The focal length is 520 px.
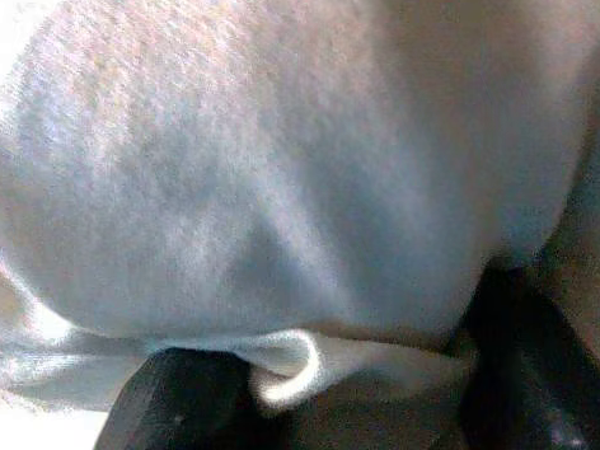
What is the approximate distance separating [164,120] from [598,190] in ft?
0.186

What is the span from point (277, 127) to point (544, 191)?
0.112 ft

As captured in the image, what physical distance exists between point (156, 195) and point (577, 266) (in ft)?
0.207

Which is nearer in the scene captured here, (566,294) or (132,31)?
(132,31)

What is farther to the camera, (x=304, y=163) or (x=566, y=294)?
(x=566, y=294)

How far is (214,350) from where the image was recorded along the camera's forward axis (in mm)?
66

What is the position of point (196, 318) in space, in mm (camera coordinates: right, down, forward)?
(-12, 11, 62)

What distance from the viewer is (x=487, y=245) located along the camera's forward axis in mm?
63

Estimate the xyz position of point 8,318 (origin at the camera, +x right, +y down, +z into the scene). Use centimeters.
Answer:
(-3.8, 1.2, 6.9)

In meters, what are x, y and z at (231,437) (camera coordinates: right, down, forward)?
(-0.008, 0.026, 0.062)

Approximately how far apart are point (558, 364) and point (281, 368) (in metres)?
0.034

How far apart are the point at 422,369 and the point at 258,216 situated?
0.093ft

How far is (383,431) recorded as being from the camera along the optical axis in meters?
0.070

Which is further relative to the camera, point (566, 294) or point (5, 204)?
point (566, 294)

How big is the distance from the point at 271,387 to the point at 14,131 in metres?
0.041

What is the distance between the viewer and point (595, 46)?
5.7 cm

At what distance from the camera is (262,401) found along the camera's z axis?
6.5 centimetres

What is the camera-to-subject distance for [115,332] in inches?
2.59

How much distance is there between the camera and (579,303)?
8.0 centimetres

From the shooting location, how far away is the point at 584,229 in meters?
0.074

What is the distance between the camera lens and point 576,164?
0.064 m
